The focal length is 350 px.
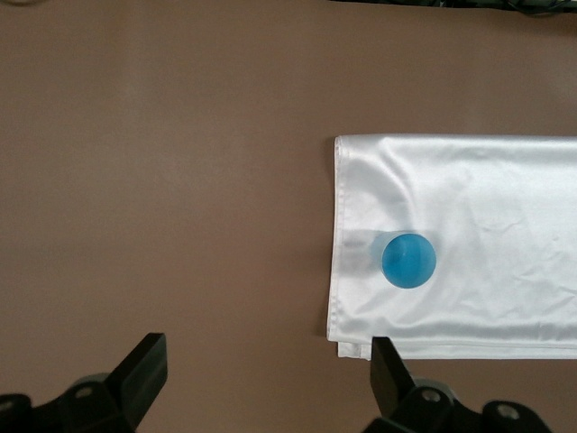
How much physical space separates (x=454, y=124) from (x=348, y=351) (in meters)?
0.39

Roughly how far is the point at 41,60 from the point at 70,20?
0.07 m

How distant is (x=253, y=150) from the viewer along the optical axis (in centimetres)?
52.9

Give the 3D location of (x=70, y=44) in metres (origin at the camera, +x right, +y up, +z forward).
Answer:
(-0.324, 0.258, 0.509)

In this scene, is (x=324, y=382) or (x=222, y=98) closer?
(x=222, y=98)

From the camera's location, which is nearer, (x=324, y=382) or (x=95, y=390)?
(x=95, y=390)

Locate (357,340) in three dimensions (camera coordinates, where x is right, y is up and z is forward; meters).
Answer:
(0.103, -0.187, 0.544)

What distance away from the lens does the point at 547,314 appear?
1.826ft

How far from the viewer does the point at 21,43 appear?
50.7cm

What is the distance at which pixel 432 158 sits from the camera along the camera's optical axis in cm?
52.6

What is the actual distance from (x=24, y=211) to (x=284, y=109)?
425mm

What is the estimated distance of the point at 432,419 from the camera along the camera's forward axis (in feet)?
0.31

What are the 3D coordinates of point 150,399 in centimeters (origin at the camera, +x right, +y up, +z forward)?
(-5.5, -7.0, 13.5)

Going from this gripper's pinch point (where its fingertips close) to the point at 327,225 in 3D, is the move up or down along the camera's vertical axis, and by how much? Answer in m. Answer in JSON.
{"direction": "up", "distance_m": 0.054}

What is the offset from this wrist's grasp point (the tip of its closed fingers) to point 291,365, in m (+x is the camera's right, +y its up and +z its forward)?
(0.011, -0.172, 0.397)

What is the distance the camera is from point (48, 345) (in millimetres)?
547

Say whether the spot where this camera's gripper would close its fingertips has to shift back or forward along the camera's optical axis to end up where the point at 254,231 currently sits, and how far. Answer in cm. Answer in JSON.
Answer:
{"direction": "forward", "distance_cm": 37.6}

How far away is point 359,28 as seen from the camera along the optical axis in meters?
0.52

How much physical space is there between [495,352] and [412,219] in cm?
25.6

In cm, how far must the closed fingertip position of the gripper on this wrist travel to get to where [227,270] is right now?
39.1

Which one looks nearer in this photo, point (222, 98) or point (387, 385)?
point (387, 385)

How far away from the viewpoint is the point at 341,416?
1.875 ft

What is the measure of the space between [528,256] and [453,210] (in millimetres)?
145

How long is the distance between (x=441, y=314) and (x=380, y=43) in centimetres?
42.7

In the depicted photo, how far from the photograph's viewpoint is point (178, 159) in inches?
20.79
